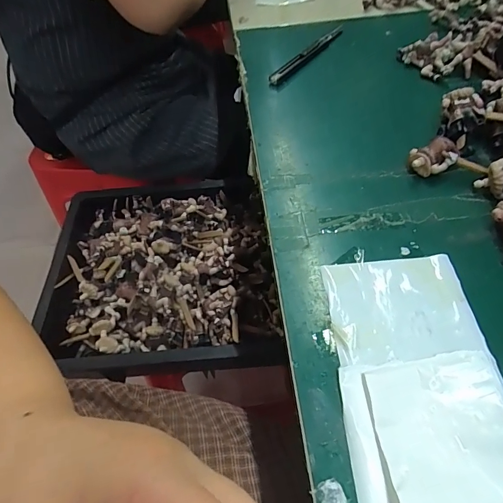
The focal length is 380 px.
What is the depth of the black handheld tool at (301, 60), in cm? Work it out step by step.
Edge pixels: (269, 84), (341, 26)
Real span across the view ≈ 12.2 cm
Apparent span = √((341 − 269)² + (84 − 26)²) = 92 px
Distance = focal length × real span / apparent span = 380 × 12.2 / 92 = 50.4 cm
